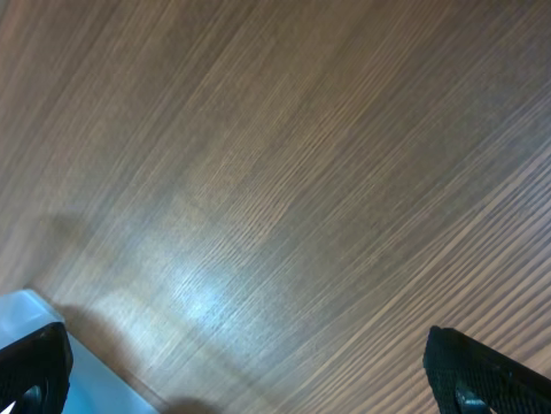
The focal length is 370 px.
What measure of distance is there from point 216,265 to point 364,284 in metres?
0.142

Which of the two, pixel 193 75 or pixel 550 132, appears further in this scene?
pixel 193 75

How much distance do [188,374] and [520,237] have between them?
1.106 feet

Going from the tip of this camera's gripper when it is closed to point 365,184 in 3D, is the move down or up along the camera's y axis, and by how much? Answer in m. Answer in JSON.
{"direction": "up", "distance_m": 0.054}

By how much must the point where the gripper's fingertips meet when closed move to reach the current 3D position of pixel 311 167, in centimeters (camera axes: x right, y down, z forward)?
(3.7, -7.0, 23.7)

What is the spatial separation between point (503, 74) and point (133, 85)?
325 mm

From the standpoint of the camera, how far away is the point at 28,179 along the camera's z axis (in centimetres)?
41.7

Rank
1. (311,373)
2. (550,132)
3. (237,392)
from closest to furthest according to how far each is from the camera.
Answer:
(550,132) → (311,373) → (237,392)

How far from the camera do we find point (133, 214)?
15.18 inches

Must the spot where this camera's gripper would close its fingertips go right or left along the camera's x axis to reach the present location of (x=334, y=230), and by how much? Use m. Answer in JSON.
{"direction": "right", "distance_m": 0.057}

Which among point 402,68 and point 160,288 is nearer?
point 402,68

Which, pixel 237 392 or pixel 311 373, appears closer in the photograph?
pixel 311 373

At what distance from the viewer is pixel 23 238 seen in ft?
1.412

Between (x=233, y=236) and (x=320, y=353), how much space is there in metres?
0.137

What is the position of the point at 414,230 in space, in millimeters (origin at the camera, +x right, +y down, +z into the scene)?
(116, 20, 317)

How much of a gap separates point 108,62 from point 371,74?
0.853ft

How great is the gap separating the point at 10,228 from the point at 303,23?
40.7cm

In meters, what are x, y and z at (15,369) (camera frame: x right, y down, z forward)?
(-0.051, 0.032, 0.070)

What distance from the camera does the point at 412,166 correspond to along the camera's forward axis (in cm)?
31.1

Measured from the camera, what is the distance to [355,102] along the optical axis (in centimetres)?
31.5

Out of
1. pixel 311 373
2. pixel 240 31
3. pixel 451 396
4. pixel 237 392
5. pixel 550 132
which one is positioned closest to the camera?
pixel 451 396

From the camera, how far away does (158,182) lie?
1.224 ft

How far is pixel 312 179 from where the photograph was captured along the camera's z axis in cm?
33.3

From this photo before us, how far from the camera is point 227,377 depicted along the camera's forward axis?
382mm

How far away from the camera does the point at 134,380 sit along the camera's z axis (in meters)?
0.414

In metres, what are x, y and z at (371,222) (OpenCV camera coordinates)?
(0.082, 0.013, 0.325)

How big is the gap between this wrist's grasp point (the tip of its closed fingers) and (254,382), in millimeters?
314
